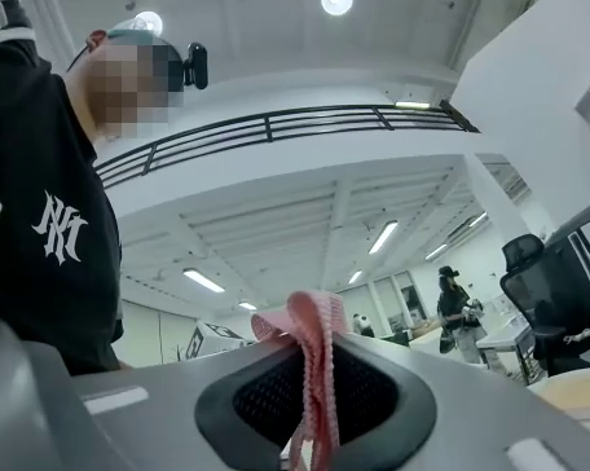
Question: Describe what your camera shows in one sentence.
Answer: A pink strip of woven material hangs over a dark opening in a grey surface, with a person in a black top standing close by on the left in a large white room.

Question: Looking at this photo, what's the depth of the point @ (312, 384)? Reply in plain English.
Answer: In camera coordinates, the point @ (312, 384) has a depth of 9 centimeters.

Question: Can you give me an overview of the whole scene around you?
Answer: You are in a bright indoor space with white walls, a high ceiling and an upper level with a black railing. A person in a dark top and a cap, with a device on their head, is close by on the left, and another person stands further back on the right near a table. A black mesh office chair is on the right, and a pink strip of material is in front of you.

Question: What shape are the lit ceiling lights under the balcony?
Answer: Long, thin bars

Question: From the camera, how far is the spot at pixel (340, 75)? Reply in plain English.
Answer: The camera's distance to the spot at pixel (340, 75) comes out to 307 centimeters.

